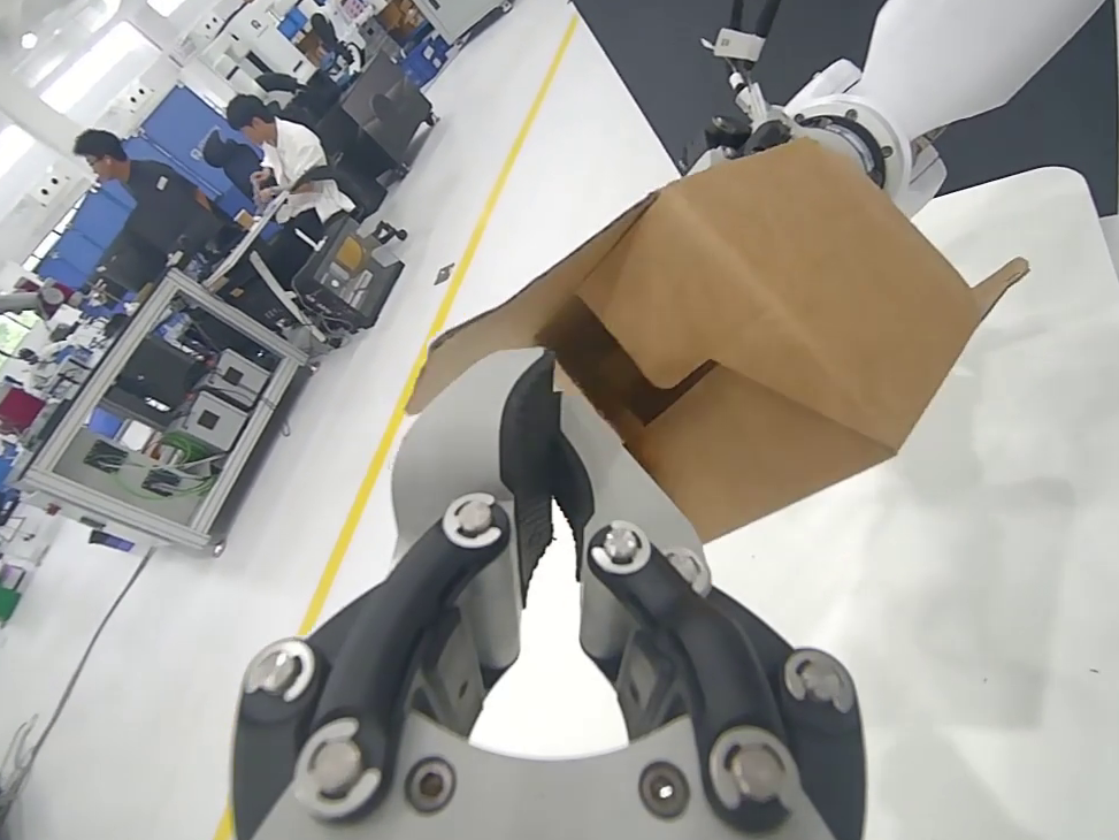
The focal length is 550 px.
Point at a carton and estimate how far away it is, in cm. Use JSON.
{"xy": [786, 306], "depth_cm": 12.3}
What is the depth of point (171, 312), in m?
3.06
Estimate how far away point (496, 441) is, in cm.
10.1
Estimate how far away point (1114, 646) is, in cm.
27.7
